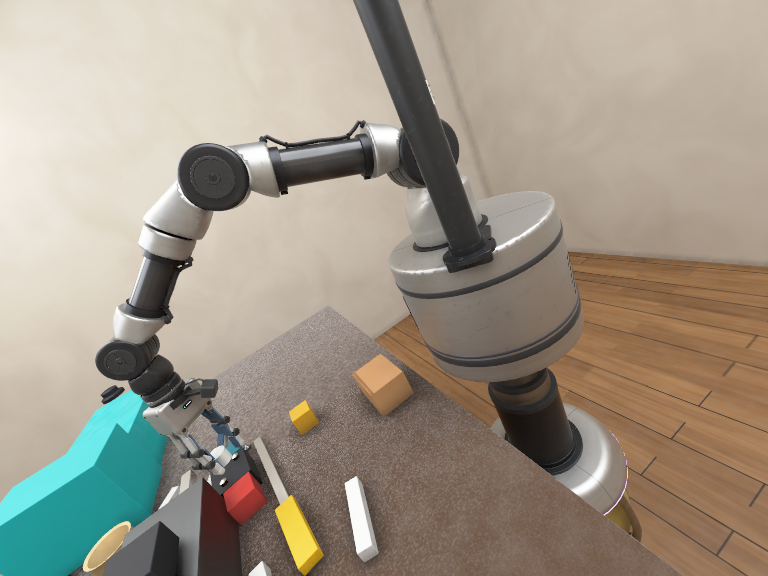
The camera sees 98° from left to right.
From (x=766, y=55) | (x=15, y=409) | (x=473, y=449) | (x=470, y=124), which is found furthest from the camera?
(x=470, y=124)

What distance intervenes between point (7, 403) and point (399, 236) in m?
2.474

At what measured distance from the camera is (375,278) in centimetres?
254.8

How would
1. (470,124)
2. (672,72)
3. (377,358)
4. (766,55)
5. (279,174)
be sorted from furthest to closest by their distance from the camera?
(470,124), (672,72), (766,55), (377,358), (279,174)

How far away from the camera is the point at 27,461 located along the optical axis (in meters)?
1.825

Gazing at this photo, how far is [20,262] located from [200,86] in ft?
4.276

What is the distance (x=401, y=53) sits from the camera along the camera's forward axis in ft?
1.378

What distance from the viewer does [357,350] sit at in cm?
107.1

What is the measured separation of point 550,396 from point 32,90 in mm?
2534

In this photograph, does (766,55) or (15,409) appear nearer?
(766,55)

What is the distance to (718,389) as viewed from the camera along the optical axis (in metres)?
1.215

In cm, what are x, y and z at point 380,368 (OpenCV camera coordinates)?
(-0.8, 19.5, 80.3)

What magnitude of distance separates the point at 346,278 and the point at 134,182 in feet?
4.453

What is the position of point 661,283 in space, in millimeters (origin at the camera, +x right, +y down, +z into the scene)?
(1507, -24, 1803)

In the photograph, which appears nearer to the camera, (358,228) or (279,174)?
(279,174)

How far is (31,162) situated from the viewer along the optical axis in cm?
163.5

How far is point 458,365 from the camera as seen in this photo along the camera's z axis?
25.79 inches

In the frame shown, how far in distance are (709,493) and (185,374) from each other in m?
2.474

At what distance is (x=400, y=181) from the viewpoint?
643 mm

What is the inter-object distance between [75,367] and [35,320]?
0.312m

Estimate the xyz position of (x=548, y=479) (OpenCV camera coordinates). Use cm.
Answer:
(24.5, 28.5, 49.5)

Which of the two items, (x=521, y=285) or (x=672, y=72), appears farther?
(x=672, y=72)

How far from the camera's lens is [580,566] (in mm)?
397
